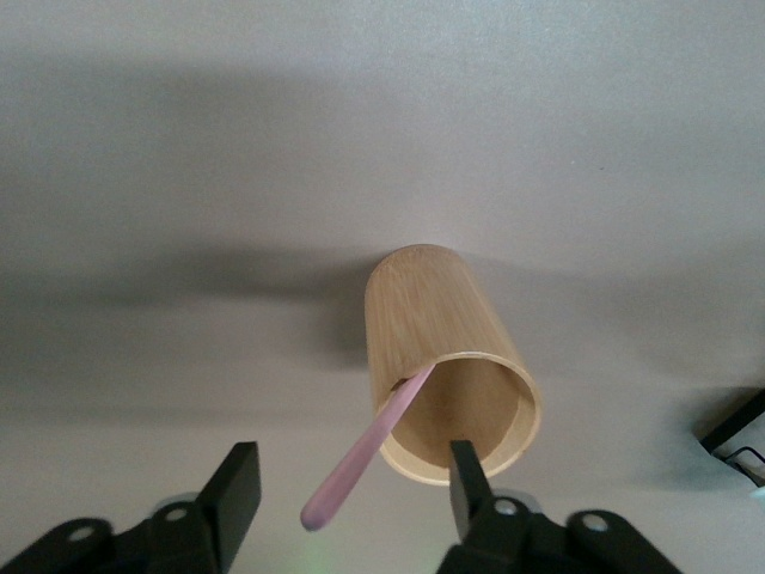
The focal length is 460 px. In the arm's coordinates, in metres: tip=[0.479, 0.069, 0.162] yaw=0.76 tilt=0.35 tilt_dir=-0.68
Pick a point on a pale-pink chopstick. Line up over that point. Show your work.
Pale-pink chopstick: at (325, 502)
Spot straight below the gripper: (354, 268)
Gap right in the picture ≈ -0.007 m
Gap up in the picture ≈ 0.018 m (as if seen from straight overhead; perspective puts the point's pixel below the landing spot)
Picture right, in the arm's axes = (cos(yaw), sin(yaw)) = (cos(0.76), sin(0.76)) = (0.725, 0.689)
Picture up, in the arm's axes = (-sin(yaw), cos(yaw)) = (-0.689, 0.725)
Move = gap right × picture right + gap up × picture up = -0.007 × (0.725, 0.689) + 0.018 × (-0.689, 0.725) = (-0.017, 0.008) m
Goal = tip + move = (0.479, 0.069) + (-0.017, 0.008) = (0.462, 0.077) m
Distance to move = √((-0.017)² + 0.008²) = 0.019 m
Lined up before the move (within 0.02 m)? 0.019 < 0.02, so yes
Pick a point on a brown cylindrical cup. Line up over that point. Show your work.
Brown cylindrical cup: at (428, 313)
Spot straight below the gripper: (354, 268)
Gap right in the picture ≈ 0.036 m
Gap up in the picture ≈ 0.014 m (as if seen from straight overhead; perspective puts the point's pixel below the landing spot)
Picture right, in the arm's axes = (cos(yaw), sin(yaw)) = (cos(0.76), sin(0.76)) = (0.725, 0.689)
Picture up, in the arm's axes = (-sin(yaw), cos(yaw)) = (-0.689, 0.725)
Move = gap right × picture right + gap up × picture up = 0.036 × (0.725, 0.689) + 0.014 × (-0.689, 0.725) = (0.016, 0.035) m
Goal = tip + move = (0.479, 0.069) + (0.016, 0.035) = (0.495, 0.104) m
Distance to move = √(0.016² + 0.035²) = 0.038 m
Lined up before the move (within 0.02 m)? 0.038 ≥ 0.02, so no
